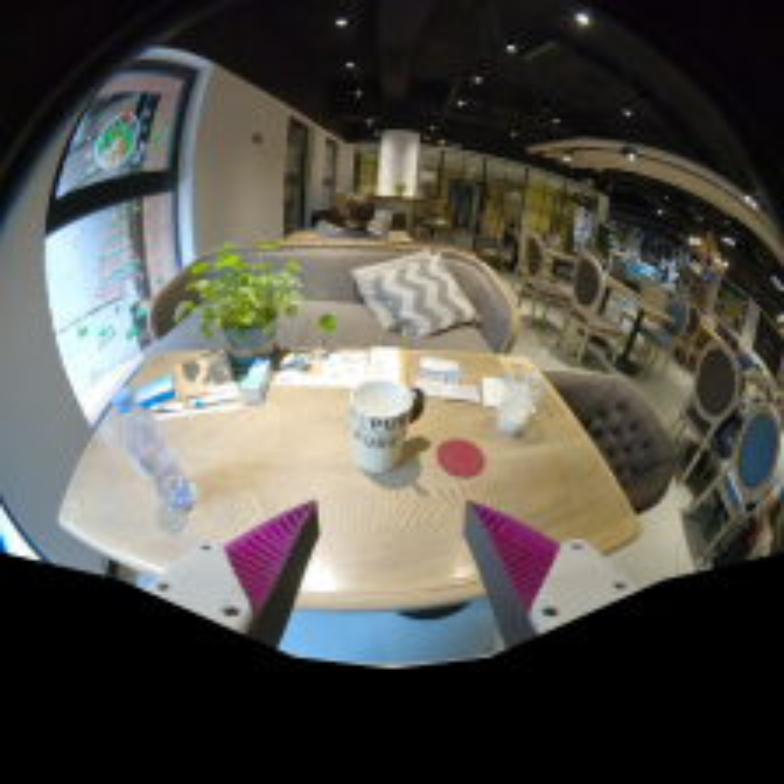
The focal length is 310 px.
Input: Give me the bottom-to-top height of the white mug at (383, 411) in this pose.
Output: Around 12.9 cm
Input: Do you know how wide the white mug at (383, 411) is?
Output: Around 8.0 cm
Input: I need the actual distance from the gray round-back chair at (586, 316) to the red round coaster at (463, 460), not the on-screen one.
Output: Around 234.2 cm
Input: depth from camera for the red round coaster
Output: Around 52.4 cm
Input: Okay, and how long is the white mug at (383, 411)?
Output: Around 13.9 cm
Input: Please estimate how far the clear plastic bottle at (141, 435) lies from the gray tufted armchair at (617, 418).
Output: Around 126.5 cm
